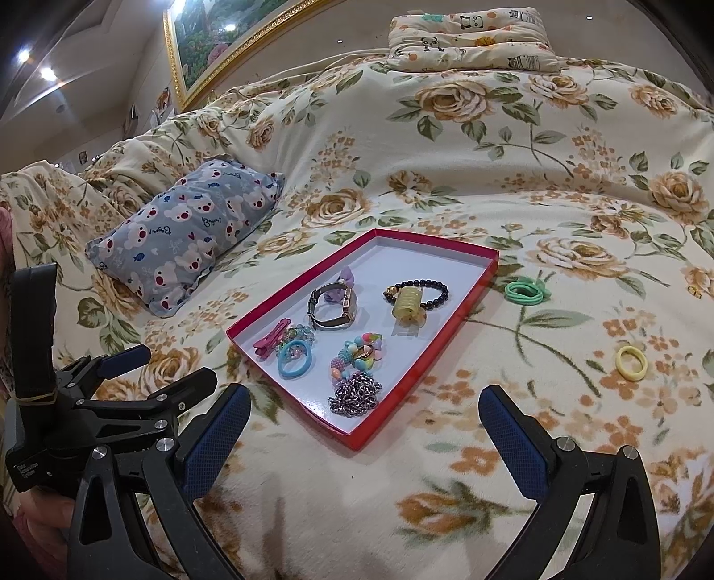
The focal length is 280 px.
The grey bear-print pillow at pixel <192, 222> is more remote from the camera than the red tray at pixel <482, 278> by 0.284 meters.
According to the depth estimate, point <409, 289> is 0.280 meters from the camera.
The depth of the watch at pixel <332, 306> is 0.340 meters.
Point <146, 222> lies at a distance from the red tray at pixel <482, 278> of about 0.707 meters.
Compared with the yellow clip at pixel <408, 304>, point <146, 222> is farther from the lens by 0.223 meters.
